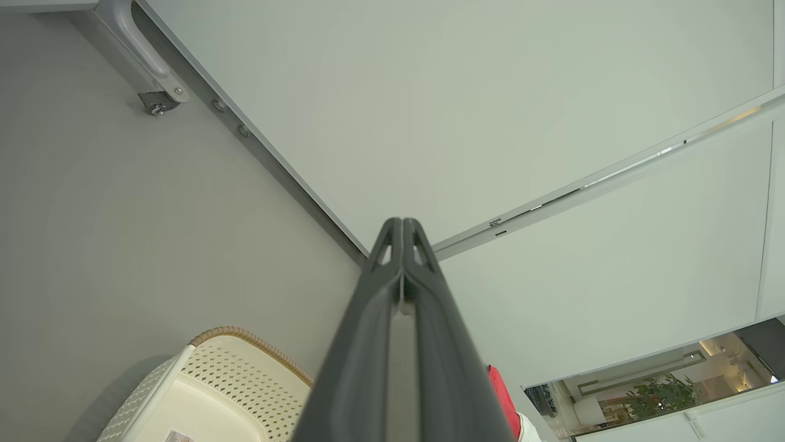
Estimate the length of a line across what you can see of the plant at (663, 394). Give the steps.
Physical span ≈ 76.9 cm
Edges: (629, 405), (692, 386)
Span in pixels = sqrt((692 - 629)^2 + (405 - 386)^2) = 66 px
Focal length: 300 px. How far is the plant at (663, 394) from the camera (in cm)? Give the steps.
Distance = focal length * physical span / span in pixels = 300 * 76.9 / 66 = 349.5 cm
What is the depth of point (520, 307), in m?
1.120
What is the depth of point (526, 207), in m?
0.879
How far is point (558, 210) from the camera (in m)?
0.879
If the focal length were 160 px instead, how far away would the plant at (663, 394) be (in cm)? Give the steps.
Distance = focal length * physical span / span in pixels = 160 * 76.9 / 66 = 186.4 cm
